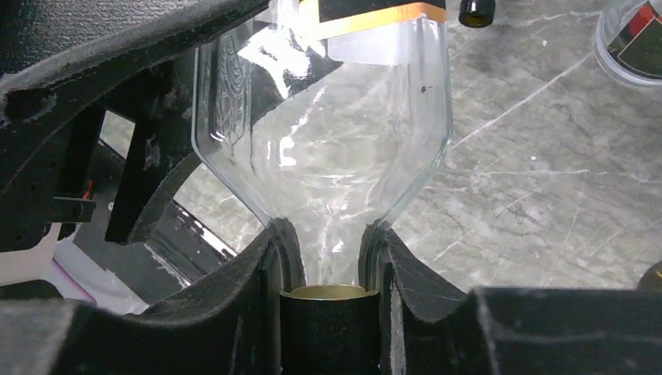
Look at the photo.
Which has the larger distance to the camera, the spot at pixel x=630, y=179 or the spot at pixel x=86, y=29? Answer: the spot at pixel x=630, y=179
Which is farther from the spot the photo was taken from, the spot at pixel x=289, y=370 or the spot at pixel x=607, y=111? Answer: the spot at pixel x=607, y=111
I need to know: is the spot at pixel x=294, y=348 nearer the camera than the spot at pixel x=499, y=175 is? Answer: yes
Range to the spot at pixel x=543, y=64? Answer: 0.361 metres
